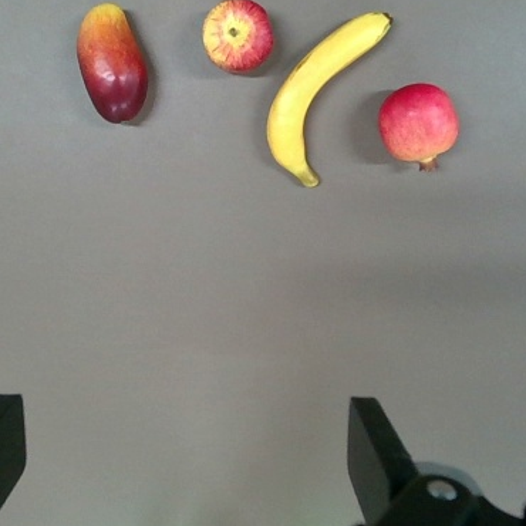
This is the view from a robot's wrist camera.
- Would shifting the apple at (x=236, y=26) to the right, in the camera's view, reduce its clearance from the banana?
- Yes
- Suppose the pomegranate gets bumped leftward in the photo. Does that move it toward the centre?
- Yes
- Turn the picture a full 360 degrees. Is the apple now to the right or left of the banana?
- Left
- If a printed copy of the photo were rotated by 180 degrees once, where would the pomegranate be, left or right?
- Left
